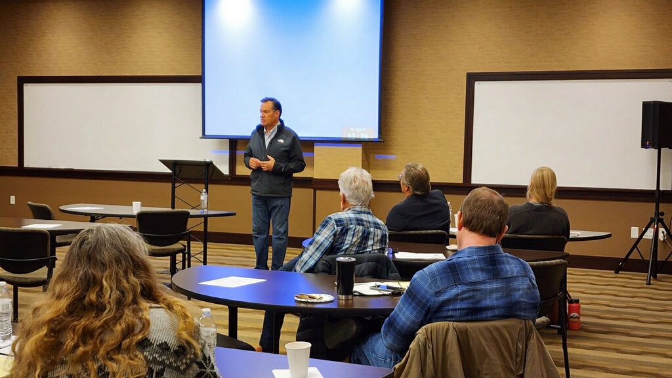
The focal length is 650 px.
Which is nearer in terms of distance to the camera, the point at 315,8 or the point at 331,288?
the point at 331,288

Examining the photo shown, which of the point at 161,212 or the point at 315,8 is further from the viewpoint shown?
the point at 315,8

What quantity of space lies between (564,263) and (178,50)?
705 centimetres

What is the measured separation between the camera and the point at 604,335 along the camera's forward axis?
487 cm

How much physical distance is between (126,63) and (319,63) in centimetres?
304

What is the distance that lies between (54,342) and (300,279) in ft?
5.72

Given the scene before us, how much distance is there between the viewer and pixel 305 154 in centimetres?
867

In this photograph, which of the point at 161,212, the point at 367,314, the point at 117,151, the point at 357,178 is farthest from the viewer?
the point at 117,151

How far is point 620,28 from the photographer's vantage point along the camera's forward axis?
7520 mm

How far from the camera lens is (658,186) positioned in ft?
23.2

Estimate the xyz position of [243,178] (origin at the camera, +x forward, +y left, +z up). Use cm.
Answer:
(897, 128, 14)

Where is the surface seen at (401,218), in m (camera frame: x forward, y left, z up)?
(4.73, -0.48, -0.21)

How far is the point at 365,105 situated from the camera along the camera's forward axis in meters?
8.15

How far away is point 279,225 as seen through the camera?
20.8 ft

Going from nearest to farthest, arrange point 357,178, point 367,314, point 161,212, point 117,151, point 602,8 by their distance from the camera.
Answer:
point 367,314, point 357,178, point 161,212, point 602,8, point 117,151

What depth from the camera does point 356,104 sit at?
8180 mm

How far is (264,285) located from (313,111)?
5.57m

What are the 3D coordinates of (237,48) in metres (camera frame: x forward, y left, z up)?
(8.64, 1.31, 1.86)

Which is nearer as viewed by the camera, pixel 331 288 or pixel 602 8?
pixel 331 288

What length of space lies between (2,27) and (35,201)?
2.72 meters

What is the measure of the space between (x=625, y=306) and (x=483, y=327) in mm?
4255

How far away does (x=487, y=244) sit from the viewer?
2.32 meters

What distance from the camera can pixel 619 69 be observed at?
751 cm
